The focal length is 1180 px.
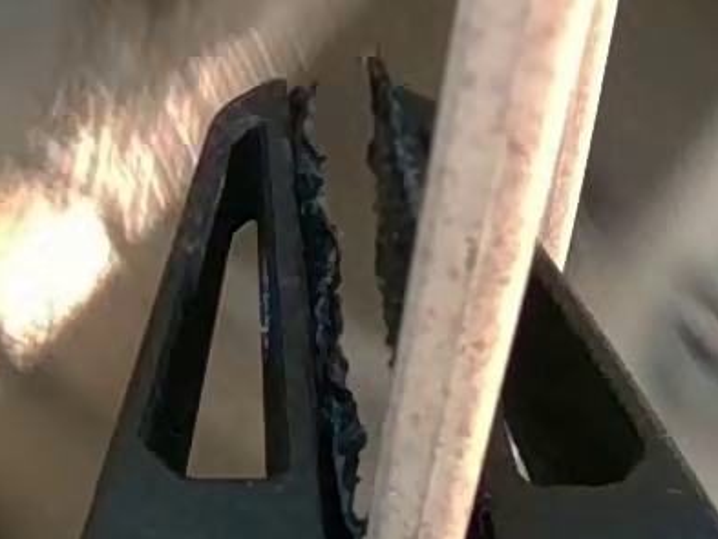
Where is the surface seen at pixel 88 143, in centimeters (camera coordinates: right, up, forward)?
(-11.8, 5.5, 49.8)

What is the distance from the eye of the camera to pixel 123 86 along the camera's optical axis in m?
0.502

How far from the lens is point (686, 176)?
1.603ft

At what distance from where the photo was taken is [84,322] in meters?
0.509

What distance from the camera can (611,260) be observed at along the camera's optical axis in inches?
18.76

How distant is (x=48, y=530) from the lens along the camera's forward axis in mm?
456

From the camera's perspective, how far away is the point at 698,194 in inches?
19.06

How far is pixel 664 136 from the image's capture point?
19.72 inches

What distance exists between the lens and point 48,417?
488 millimetres

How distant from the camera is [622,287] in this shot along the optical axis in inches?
18.56
